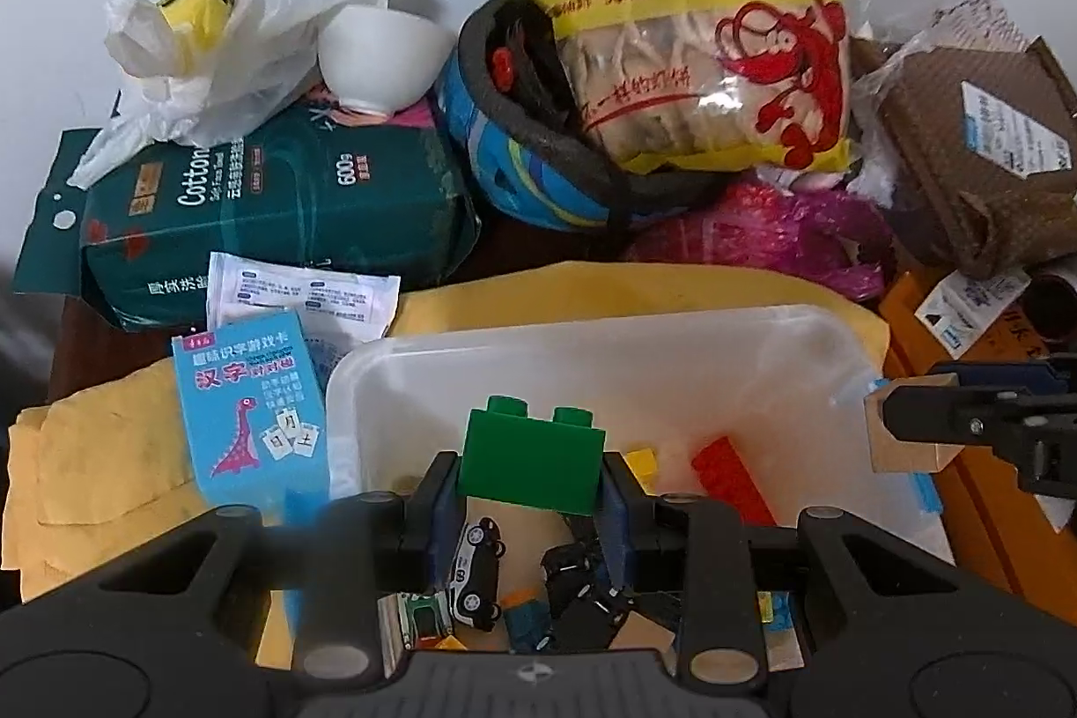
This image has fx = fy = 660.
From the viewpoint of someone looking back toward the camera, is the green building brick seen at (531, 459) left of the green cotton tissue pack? Yes.
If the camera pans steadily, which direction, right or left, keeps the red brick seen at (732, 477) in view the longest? Right.
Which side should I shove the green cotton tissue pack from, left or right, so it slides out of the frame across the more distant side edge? Left.
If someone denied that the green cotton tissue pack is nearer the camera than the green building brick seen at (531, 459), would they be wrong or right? Right.
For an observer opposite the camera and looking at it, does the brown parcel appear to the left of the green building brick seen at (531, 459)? Yes.
